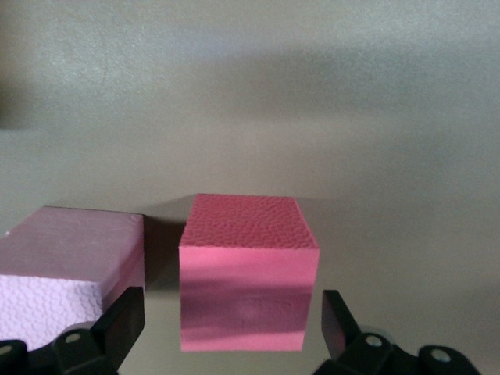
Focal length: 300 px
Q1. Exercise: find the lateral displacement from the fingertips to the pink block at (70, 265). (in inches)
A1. Left by 2.8 inches.

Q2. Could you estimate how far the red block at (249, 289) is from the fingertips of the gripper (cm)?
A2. 3.6 centimeters.

